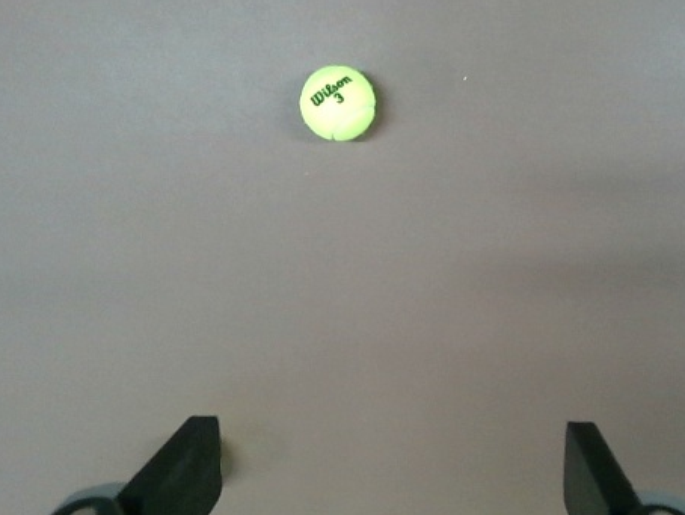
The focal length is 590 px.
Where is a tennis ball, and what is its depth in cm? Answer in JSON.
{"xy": [337, 101], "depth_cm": 51.5}
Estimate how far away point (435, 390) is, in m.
0.634
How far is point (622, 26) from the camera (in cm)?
56.2
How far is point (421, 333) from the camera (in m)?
0.621
